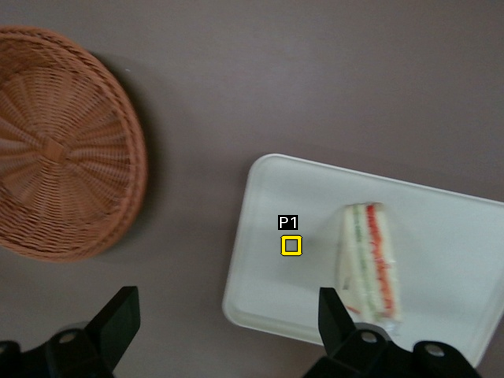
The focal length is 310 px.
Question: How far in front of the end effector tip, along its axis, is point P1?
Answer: 25.9 cm

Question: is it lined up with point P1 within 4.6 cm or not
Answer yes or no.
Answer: no

